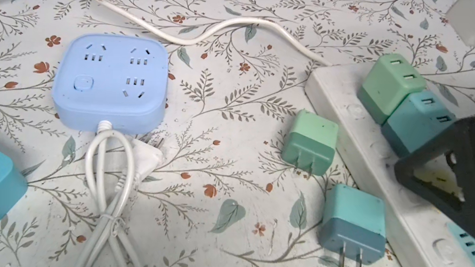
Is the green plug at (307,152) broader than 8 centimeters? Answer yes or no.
no

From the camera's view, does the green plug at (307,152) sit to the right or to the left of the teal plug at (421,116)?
left

